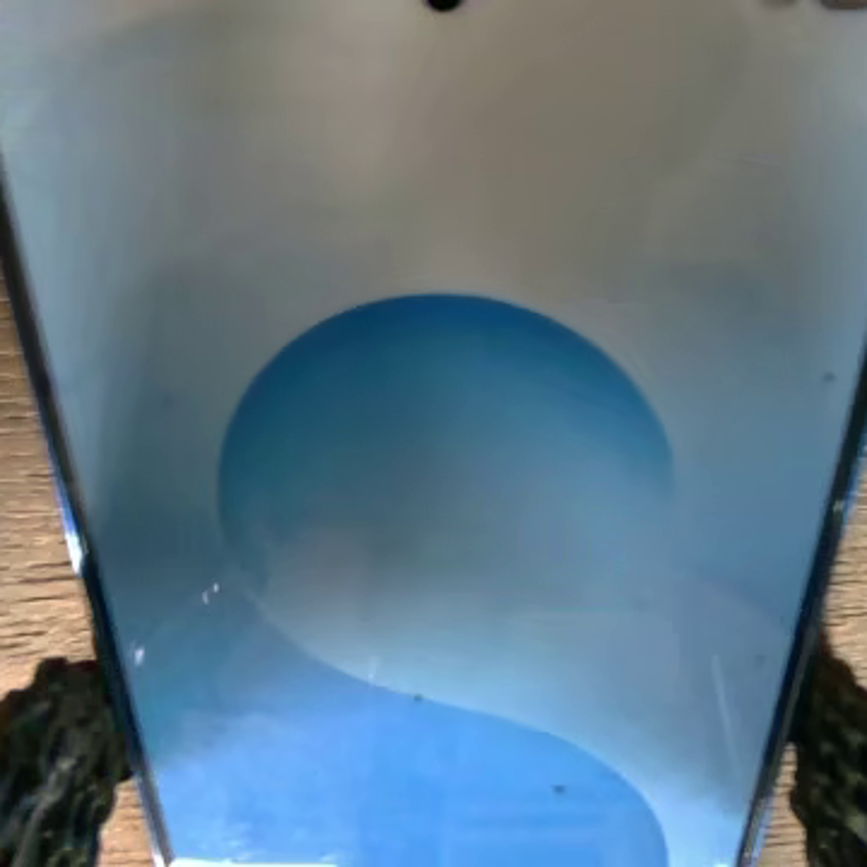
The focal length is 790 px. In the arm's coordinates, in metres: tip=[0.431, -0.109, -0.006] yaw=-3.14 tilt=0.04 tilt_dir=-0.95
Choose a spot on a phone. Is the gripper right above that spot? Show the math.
Phone: at (458, 256)
Going straight down, the gripper lands at: (465, 711)
Offset right in the picture ≈ -0.001 m
Offset up in the picture ≈ 0.056 m
Picture right, in the arm's axes = (cos(yaw), sin(yaw)) = (cos(-3.14), sin(-3.14)) = (-1.000, -0.002)
Picture up, in the arm's axes = (-sin(yaw), cos(yaw)) = (0.002, -1.000)
Move = offset right × picture right + offset up × picture up = -0.001 × (-1.000, -0.002) + 0.056 × (0.002, -1.000) = (0.001, -0.056) m
Goal = tip + move = (0.431, -0.109) + (0.001, -0.056) = (0.432, -0.165) m
Length of the move = √(0.001² + (-0.056)²) = 0.056 m
Lined up (within 0.02 m)? 0.056 ≥ 0.02, so no
